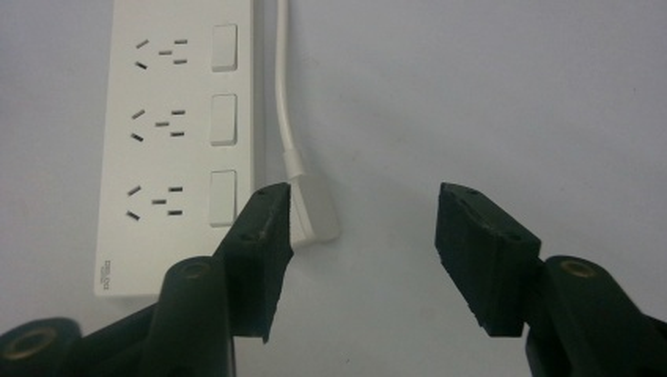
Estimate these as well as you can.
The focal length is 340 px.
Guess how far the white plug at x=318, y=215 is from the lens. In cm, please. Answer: 17.6 centimetres.
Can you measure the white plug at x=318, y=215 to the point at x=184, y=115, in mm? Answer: Best guess: 95 millimetres.
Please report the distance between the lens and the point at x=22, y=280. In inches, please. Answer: The point at x=22, y=280 sits about 8.1 inches away.
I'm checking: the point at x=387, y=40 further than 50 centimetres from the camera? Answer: Nope.
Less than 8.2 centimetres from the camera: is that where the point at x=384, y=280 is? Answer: Nope.
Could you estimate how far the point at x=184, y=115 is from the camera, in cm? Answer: The point at x=184, y=115 sits about 19.1 centimetres away.
